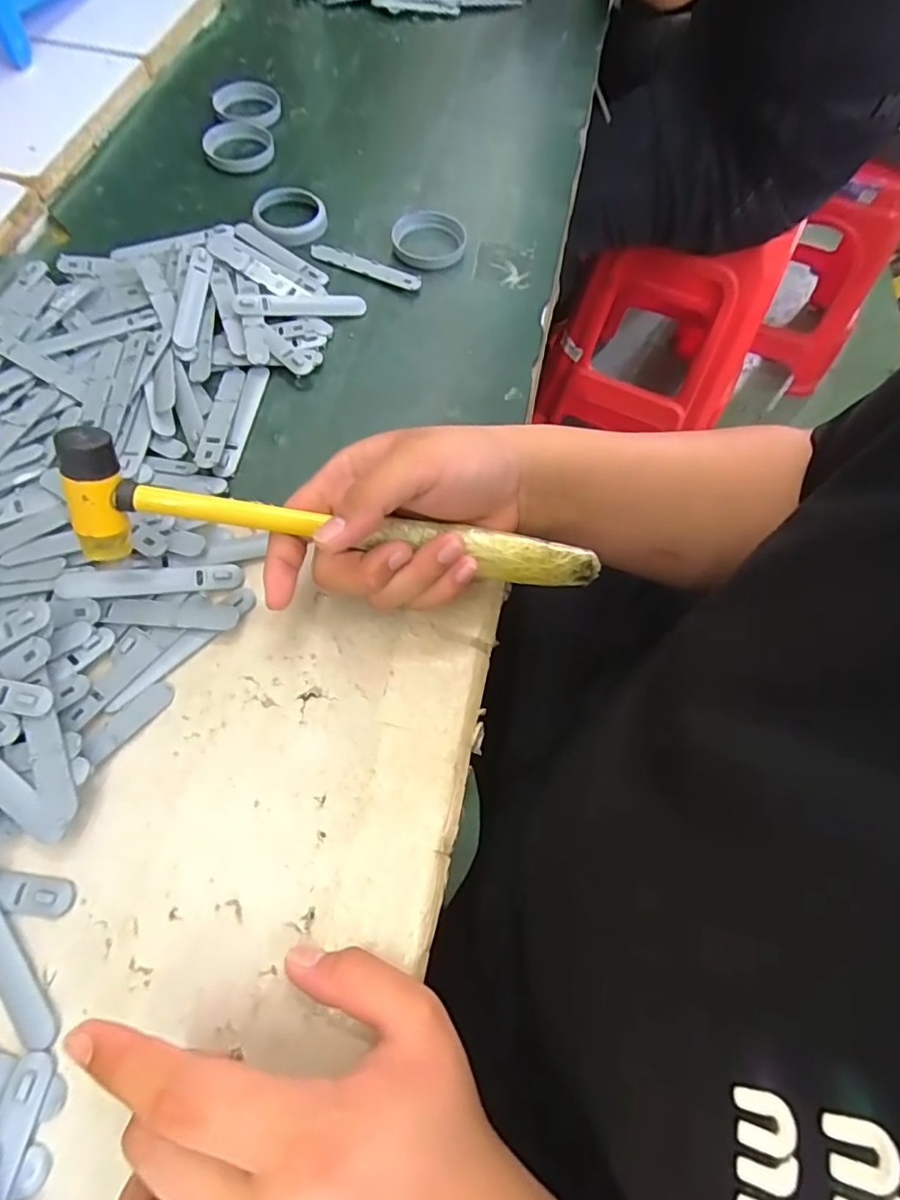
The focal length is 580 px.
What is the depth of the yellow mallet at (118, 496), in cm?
29.3
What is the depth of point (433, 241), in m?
0.459
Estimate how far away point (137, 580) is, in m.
0.323
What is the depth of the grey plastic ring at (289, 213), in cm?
46.9
